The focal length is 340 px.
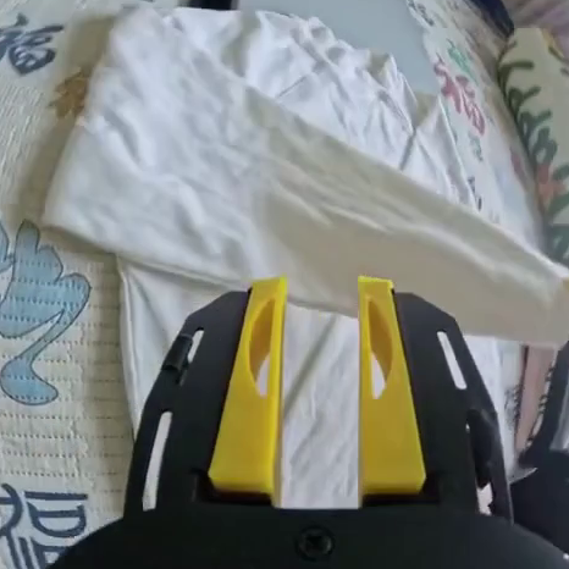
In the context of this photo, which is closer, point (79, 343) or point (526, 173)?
point (79, 343)

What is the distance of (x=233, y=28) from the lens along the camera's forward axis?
327 millimetres

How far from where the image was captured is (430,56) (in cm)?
61.7

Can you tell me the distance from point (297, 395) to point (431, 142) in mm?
438

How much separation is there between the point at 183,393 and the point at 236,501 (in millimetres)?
29

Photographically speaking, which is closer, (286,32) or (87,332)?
(87,332)

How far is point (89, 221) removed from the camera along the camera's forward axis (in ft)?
0.710

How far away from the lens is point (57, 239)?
22.0 centimetres

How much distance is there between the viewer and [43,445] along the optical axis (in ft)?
0.623

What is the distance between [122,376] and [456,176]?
21.33 inches

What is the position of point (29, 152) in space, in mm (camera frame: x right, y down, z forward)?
(-199, -99, 214)

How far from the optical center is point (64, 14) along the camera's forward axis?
0.239m

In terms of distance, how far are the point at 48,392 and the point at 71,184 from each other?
142 mm

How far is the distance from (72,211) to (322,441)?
0.883ft

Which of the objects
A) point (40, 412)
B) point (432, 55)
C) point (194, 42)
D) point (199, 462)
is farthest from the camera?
point (432, 55)

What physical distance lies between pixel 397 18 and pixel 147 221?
71.1 centimetres

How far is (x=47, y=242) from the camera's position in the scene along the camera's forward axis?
0.216 m

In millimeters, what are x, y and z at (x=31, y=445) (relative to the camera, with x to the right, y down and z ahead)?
(-175, 108, 185)

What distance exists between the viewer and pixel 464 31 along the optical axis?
887 millimetres

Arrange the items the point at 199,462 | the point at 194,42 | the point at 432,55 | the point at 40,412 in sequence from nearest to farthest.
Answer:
the point at 199,462, the point at 40,412, the point at 194,42, the point at 432,55

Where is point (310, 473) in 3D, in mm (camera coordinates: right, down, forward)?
(20, 164, 275)

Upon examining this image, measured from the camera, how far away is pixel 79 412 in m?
0.210
